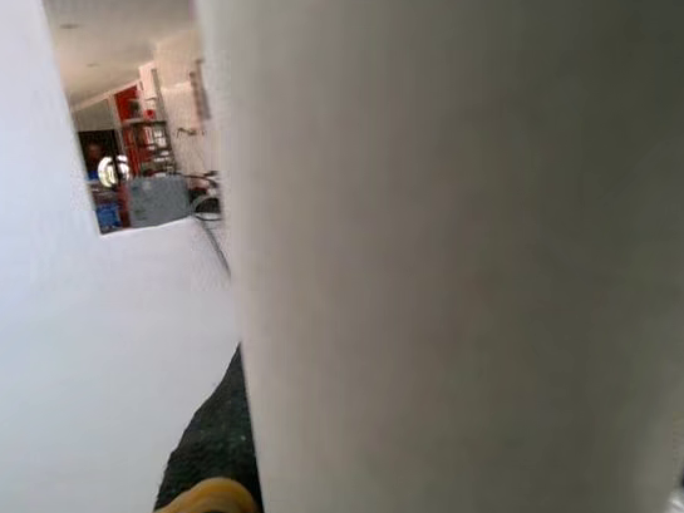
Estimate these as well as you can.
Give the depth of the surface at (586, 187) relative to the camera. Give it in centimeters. 4.6
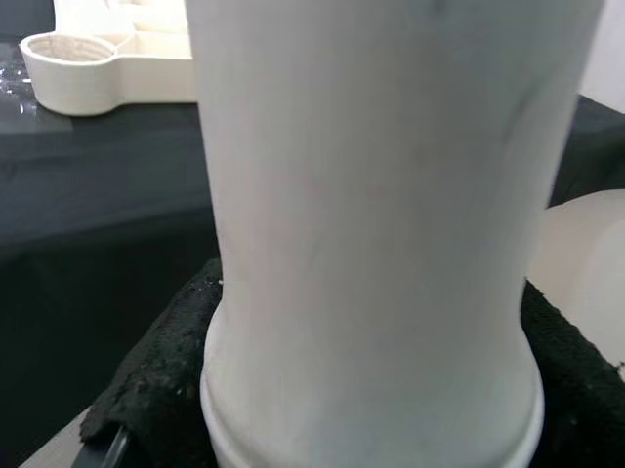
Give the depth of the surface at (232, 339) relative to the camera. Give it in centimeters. 5.9
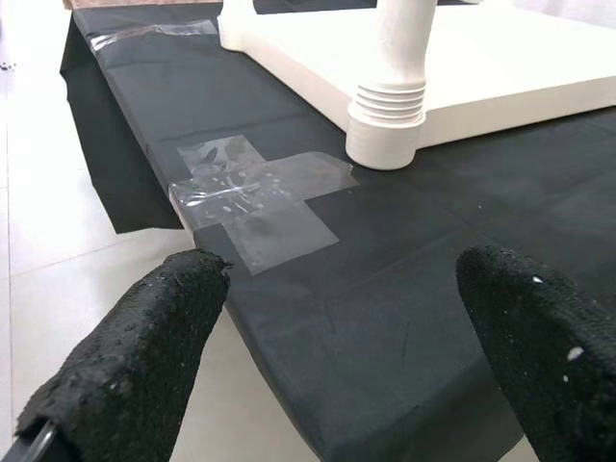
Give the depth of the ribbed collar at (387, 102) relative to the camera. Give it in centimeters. 25.8
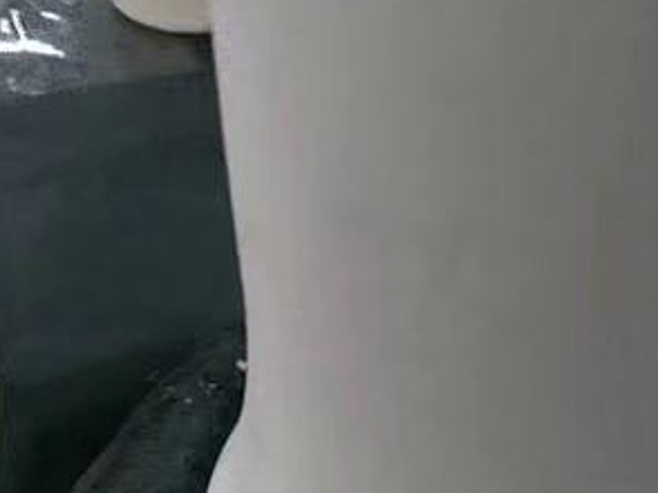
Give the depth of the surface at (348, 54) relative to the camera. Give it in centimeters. 5.8
